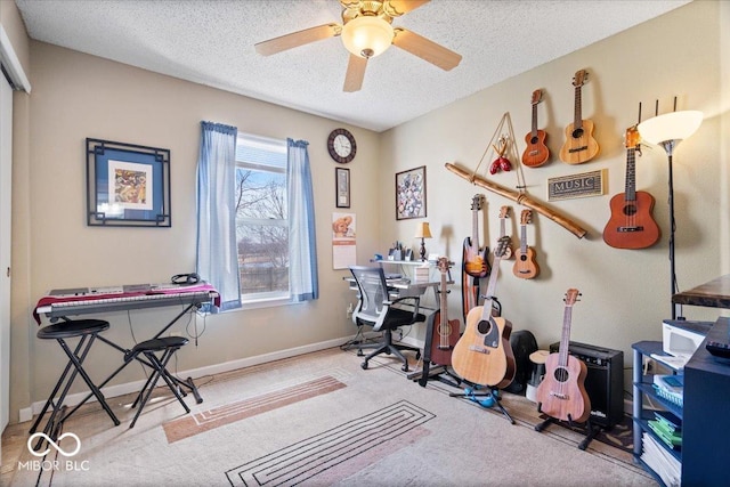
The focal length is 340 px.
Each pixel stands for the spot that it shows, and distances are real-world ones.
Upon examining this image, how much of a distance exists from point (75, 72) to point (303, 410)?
10.0 ft

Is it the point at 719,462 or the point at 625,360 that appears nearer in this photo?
the point at 719,462

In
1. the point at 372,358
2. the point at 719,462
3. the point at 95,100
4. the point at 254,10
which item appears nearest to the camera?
the point at 719,462

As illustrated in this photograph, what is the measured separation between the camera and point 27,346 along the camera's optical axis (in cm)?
236

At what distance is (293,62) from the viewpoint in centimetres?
273

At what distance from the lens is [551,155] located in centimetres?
279

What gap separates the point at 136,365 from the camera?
9.14 ft

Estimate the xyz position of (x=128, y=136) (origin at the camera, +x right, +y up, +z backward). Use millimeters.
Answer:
(-1934, 876, -2771)

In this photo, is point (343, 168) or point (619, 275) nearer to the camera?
point (619, 275)

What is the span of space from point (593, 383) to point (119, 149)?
387 centimetres

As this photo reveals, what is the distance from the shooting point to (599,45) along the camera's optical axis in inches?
98.3

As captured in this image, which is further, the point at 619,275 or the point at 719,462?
the point at 619,275

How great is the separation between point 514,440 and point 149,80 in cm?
383

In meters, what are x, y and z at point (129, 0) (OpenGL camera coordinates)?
(-1.41, 1.46, -2.03)

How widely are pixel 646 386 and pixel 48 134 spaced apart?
4153mm

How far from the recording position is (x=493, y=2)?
2064 millimetres

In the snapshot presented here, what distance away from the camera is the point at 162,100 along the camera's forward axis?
2936 millimetres

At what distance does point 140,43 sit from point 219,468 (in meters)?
2.87

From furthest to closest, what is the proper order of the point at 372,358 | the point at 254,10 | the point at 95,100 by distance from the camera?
the point at 372,358 → the point at 95,100 → the point at 254,10

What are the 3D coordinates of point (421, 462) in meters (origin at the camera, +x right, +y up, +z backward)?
(0.31, -1.19, -1.84)

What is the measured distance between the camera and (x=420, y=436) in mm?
2090

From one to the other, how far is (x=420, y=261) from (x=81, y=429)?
3.09m

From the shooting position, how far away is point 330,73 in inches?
115
